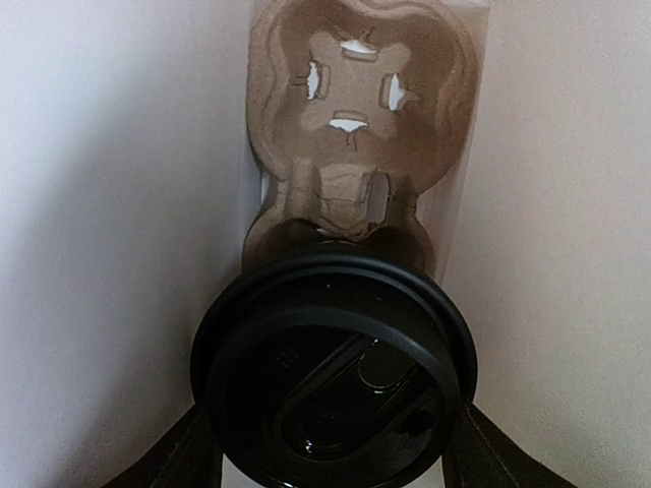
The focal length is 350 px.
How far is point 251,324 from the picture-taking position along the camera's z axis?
0.08 metres

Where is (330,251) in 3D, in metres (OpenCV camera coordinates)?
(0.001, 0.003, 0.093)

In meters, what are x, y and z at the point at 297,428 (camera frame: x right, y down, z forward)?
(-0.008, 0.053, 0.089)

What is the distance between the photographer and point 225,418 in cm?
8.5

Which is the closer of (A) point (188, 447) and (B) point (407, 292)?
(A) point (188, 447)

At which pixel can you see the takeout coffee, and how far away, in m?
(335, 367), 0.087 m

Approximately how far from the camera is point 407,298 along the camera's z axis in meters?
0.09

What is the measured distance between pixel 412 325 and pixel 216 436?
0.06 meters

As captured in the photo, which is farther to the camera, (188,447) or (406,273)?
(406,273)

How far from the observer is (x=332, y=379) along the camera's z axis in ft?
0.29

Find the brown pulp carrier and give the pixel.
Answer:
(356, 132)

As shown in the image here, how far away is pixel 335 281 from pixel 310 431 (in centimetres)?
4.5

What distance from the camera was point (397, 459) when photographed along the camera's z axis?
8.8cm

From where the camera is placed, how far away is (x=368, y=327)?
8.0 centimetres

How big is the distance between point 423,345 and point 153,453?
70 mm

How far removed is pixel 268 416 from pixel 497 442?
6.1 centimetres

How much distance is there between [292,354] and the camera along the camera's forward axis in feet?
0.28

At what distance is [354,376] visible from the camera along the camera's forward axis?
0.09 m
